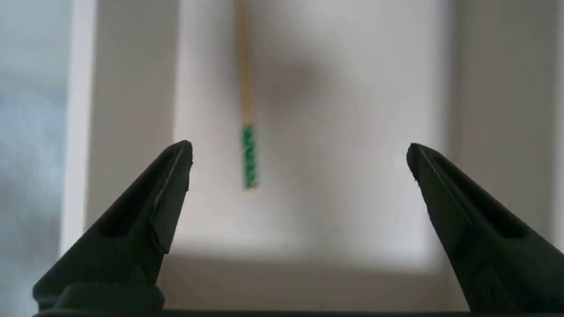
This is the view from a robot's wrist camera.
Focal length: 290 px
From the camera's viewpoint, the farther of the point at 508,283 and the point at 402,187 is the point at 402,187.
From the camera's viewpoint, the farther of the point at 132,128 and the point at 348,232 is the point at 348,232.
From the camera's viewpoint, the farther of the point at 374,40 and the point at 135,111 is the point at 374,40.
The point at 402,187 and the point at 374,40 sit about 17.5 cm from each other.
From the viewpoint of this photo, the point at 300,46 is 34.5 cm away.
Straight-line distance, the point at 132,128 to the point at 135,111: 1.6 cm.
